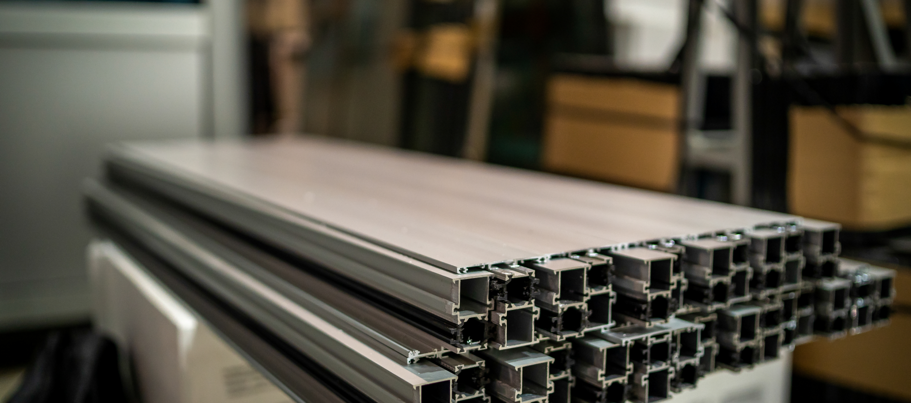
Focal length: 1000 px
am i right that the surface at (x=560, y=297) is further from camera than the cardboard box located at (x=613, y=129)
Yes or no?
no
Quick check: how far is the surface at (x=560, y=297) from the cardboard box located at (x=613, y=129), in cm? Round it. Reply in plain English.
Between the surface at (x=560, y=297) and the cardboard box located at (x=613, y=129), the distance is 185 centimetres.
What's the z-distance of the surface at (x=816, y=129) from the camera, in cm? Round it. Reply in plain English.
In camera coordinates, the surface at (x=816, y=129) has a depth of 256 centimetres.
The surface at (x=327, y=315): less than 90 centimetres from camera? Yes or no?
no
